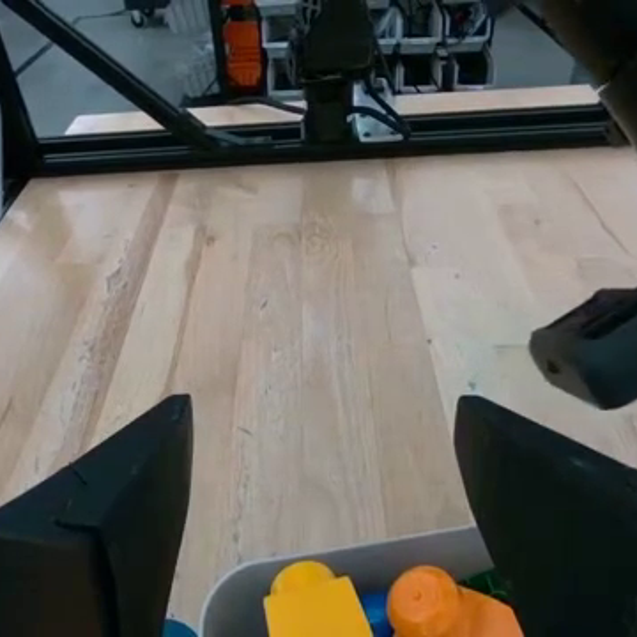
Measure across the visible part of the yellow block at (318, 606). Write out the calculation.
Actual size ~ 3.2 cm
Edges: (264, 606), (360, 606)
Size in the image = 360 - 264 = 96 px
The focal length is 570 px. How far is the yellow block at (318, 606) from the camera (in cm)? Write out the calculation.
Distance = focal length * actual size / size in the image = 570 * 3.2 / 96 = 19.0 cm
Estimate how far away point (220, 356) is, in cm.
42.5
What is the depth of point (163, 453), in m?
0.083
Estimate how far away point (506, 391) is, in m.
0.378
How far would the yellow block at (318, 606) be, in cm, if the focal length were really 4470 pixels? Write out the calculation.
Distance = focal length * actual size / size in the image = 4470 * 3.2 / 96 = 149.0 cm
